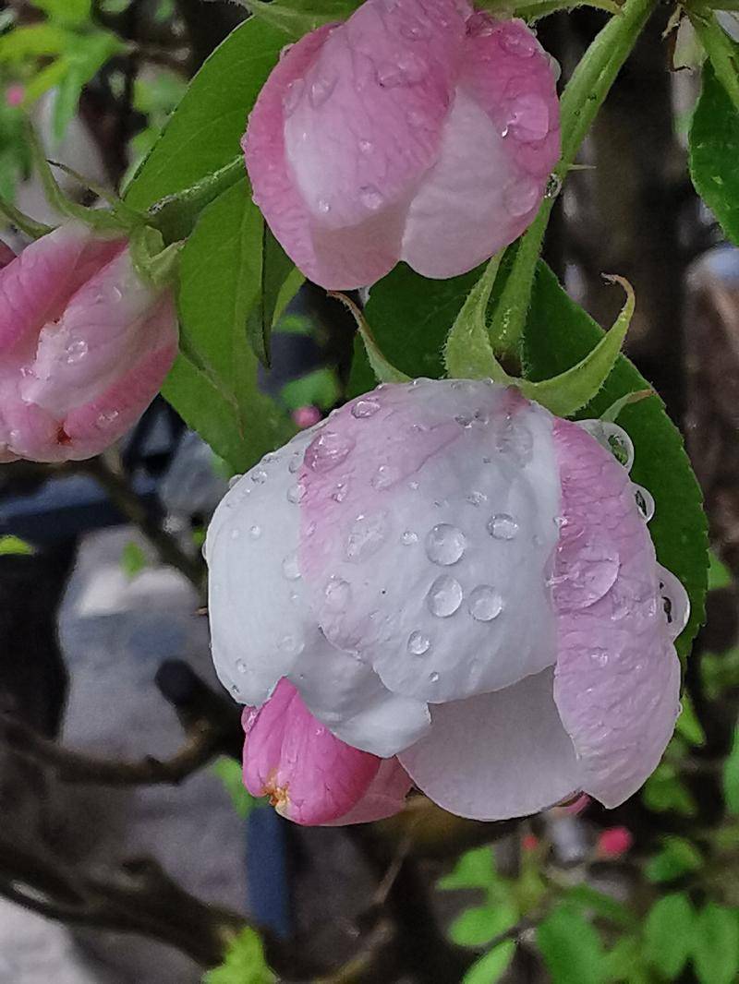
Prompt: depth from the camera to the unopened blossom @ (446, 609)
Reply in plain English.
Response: I'd estimate 0.107 metres.

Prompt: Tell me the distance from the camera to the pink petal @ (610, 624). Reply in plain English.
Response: The camera is 0.109 metres from the pink petal @ (610, 624).

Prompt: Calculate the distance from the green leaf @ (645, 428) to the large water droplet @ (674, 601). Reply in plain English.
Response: Somewhere around 0.021 metres.

